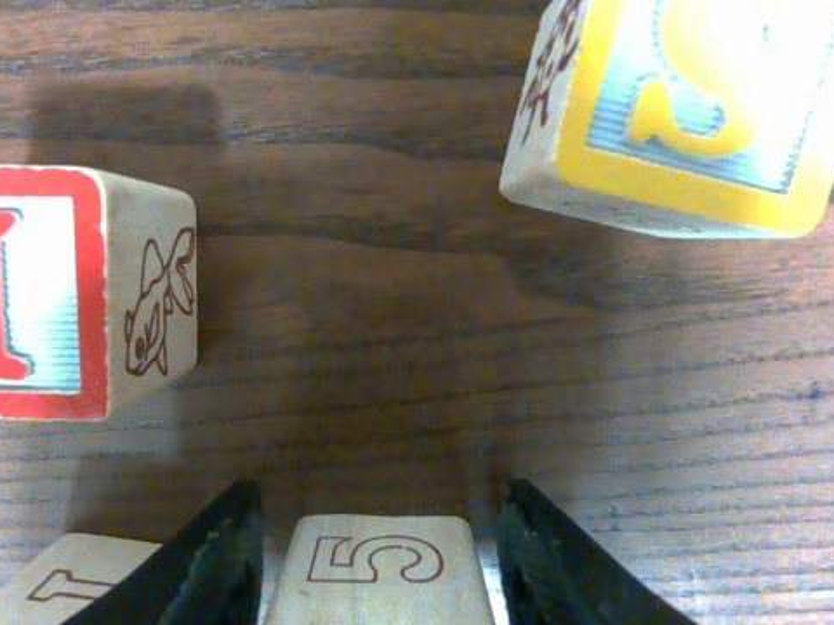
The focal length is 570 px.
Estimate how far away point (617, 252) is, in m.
0.091
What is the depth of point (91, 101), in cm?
9.1
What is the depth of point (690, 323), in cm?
9.2
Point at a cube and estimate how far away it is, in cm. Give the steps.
Pixel: (30, 261)
Opposite edges: (22, 417), (26, 167)
Size in the image = sqrt((26 - 22)^2 + (417 - 167)^2) = 250 px
Actual size ≈ 2.9 cm
Distance = focal length * actual size / size in the image = 570 * 2.9 / 250 = 6.6 cm
